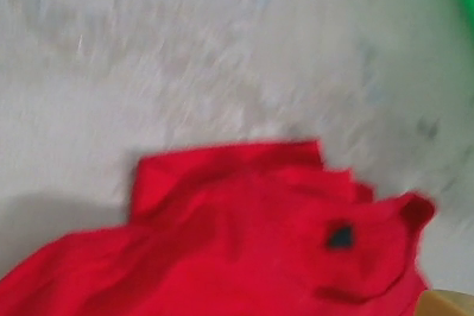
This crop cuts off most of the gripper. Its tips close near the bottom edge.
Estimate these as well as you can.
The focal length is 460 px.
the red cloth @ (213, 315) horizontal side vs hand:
right
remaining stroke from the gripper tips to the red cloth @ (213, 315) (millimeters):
97
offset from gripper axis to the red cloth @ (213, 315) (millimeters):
18 right, 102 down
